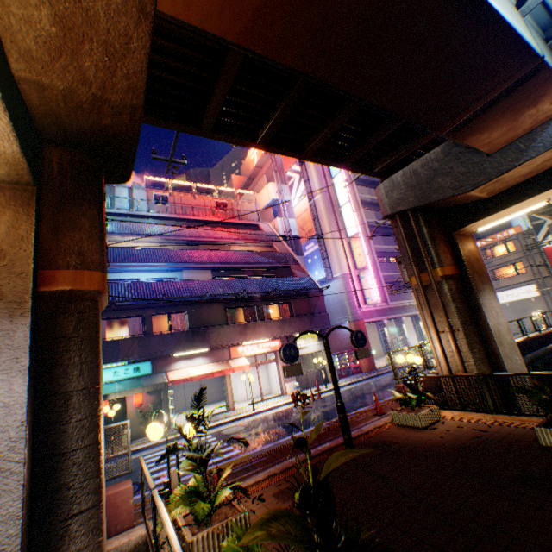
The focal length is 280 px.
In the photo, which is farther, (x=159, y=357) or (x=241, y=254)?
(x=241, y=254)

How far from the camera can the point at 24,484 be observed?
3.32 m

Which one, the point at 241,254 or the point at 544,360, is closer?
the point at 544,360

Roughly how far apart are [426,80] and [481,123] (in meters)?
2.80

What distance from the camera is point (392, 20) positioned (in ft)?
14.3

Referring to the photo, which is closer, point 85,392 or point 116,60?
point 116,60

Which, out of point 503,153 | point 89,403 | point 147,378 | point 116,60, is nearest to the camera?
point 116,60

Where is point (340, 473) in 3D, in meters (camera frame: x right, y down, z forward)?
(1.53, 4.71, 6.59)

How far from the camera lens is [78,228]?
188 inches

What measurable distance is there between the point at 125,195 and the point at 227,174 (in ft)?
176

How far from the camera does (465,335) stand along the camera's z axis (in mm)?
9859

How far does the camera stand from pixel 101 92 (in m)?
3.75

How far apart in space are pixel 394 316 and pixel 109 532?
27.2 m

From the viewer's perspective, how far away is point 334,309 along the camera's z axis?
89.6 feet

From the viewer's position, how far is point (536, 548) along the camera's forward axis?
3592 millimetres

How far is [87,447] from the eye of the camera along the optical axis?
4.01m

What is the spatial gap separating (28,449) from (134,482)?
801 centimetres

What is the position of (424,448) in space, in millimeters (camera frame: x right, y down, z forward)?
(3773, 4386, 7000)

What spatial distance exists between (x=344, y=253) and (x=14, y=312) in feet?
84.3

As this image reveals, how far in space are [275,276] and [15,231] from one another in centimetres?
2144

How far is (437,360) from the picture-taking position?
11.1 metres

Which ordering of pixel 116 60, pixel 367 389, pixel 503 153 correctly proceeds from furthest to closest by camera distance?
pixel 367 389 → pixel 503 153 → pixel 116 60

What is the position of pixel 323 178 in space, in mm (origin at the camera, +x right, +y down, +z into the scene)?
(4987, -10294, 29281)
